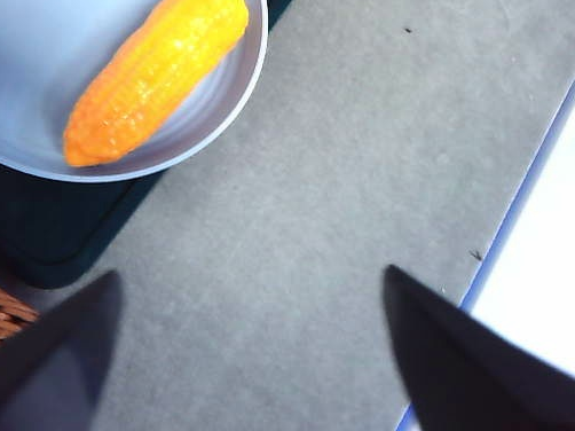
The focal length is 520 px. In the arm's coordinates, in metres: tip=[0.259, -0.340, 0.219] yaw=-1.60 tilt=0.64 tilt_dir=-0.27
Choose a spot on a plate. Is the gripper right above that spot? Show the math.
Plate: pixel (17, 18)
Spot straight below the gripper: (199, 289)
Gap right in the image ≈ -0.111 m
Gap up in the image ≈ 0.155 m
Image right, in the arm's axes = (cos(yaw), sin(yaw)) = (cos(-1.60), sin(-1.60)) = (-0.029, -1.000)
Image up, in the arm's axes = (-sin(yaw), cos(yaw)) = (1.000, -0.029)
Move = gap right × image right + gap up × image up = -0.111 × (-0.029, -1.000) + 0.155 × (1.000, -0.029) = (0.158, 0.107) m
Target = tip + move = (0.259, -0.340) + (0.158, 0.107) = (0.417, -0.233) m
Distance to move = √(0.158² + 0.107²) = 0.191 m
Lined up (within 0.02 m)? 0.191 ≥ 0.02, so no
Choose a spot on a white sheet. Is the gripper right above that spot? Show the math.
White sheet: pixel (566, 260)
Spot straight below the gripper: (199, 289)
Gap right in the image ≈ 0.257 m
Gap up in the image ≈ 0.018 m
Image right, in the arm's axes = (cos(yaw), sin(yaw)) = (cos(-1.60), sin(-1.60)) = (-0.029, -1.000)
Image up, in the arm's axes = (-sin(yaw), cos(yaw)) = (1.000, -0.029)
Move = gap right × image right + gap up × image up = 0.257 × (-0.029, -1.000) + 0.018 × (1.000, -0.029) = (0.011, -0.258) m
Target = tip + move = (0.259, -0.340) + (0.011, -0.258) = (0.270, -0.598) m
Distance to move = √(0.011² + (-0.258)²) = 0.258 m
Lined up (within 0.02 m)? 0.258 ≥ 0.02, so no
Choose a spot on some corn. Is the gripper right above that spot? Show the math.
Corn: pixel (156, 68)
Spot straight below the gripper: (199, 289)
Gap right in the image ≈ -0.029 m
Gap up in the image ≈ 0.111 m
Image right, in the arm's axes = (cos(yaw), sin(yaw)) = (cos(-1.60), sin(-1.60)) = (-0.029, -1.000)
Image up, in the arm's axes = (-sin(yaw), cos(yaw)) = (1.000, -0.029)
Move = gap right × image right + gap up × image up = -0.029 × (-0.029, -1.000) + 0.111 × (1.000, -0.029) = (0.112, 0.026) m
Target = tip + move = (0.259, -0.340) + (0.112, 0.026) = (0.371, -0.314) m
Distance to move = √(0.112² + 0.026²) = 0.115 m
Lined up (within 0.02 m)? 0.115 ≥ 0.02, so no
